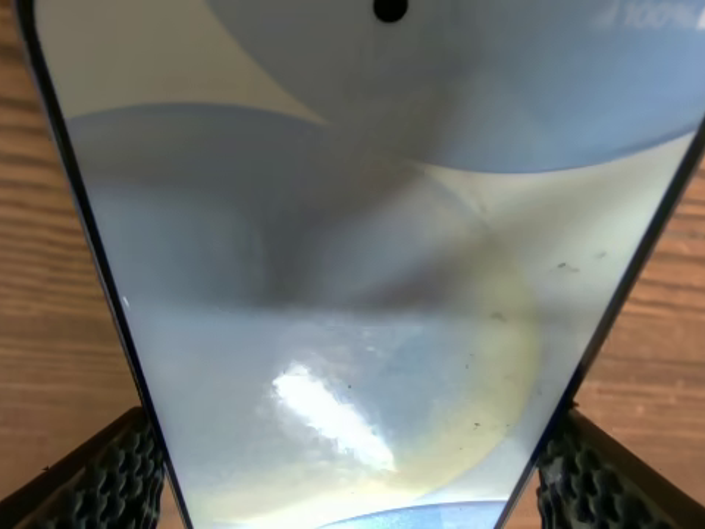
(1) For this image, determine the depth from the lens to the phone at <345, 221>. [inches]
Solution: 2.6 in
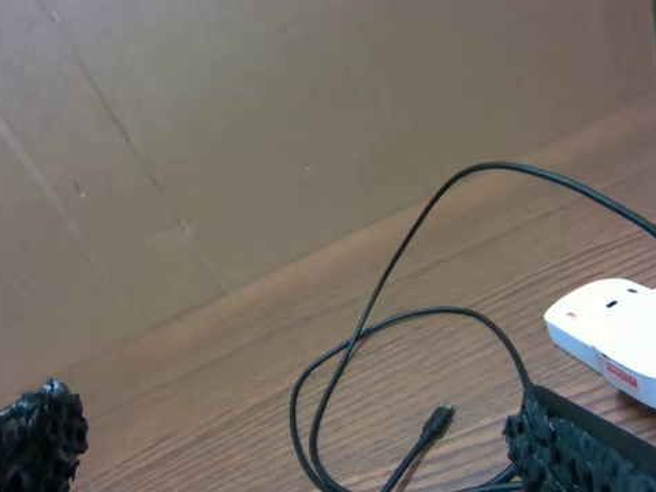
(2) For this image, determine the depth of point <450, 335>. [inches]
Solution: 15.1 in
